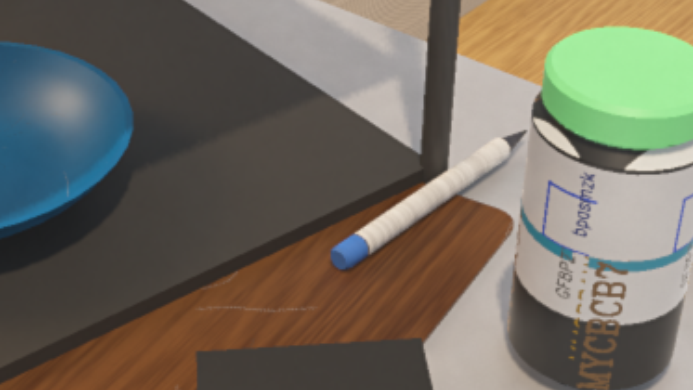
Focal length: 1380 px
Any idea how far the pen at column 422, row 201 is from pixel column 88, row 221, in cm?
13.6cm
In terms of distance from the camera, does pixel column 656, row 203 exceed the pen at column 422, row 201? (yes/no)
No
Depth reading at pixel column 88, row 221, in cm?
55.9cm
